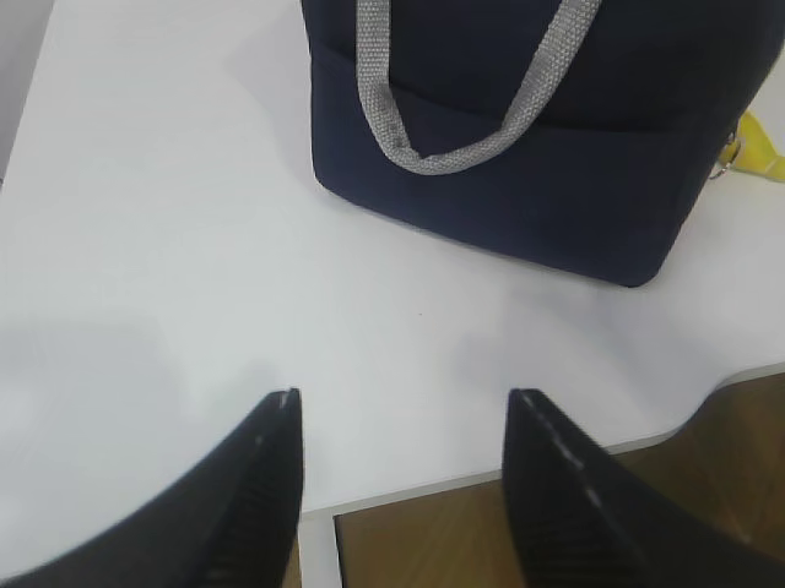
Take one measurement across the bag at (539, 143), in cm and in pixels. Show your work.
Real size ≈ 21.3 cm
Opposite edges: (312, 143), (725, 143)
Apparent size = 725 - 312 = 413 px
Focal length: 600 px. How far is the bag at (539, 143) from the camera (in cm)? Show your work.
Depth = focal length · real size / apparent size = 600 · 21.3 / 413 = 30.9 cm
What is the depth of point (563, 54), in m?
0.23
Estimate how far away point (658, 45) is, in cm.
21.9
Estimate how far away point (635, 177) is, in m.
0.27
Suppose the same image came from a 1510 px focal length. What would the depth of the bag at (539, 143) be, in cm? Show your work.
Depth = focal length · real size / apparent size = 1510 · 21.3 / 413 = 77.9 cm
